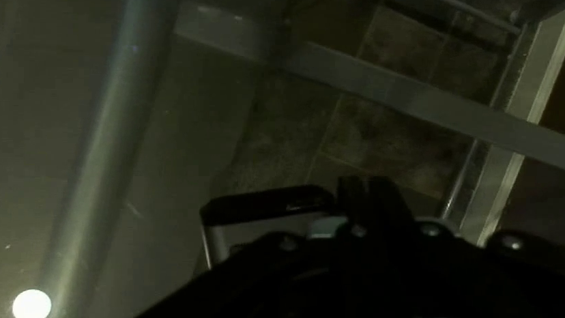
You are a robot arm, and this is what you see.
Q1. Quick check: how far is the remote at [265, 204] from pixel [285, 29]?
[a] 4.4 in [b] 2.9 in
A1. b

Q2. Say the depth of pixel [322, 239].
[a] 2.5 in [b] 1.2 in [c] 0.6 in [d] 5.2 in
A2. d

Q3. What distance separates the remote at [265, 204] from the camera?
[a] 0.8 in [b] 1.7 in [c] 7.4 in [d] 3.6 in
A3. c

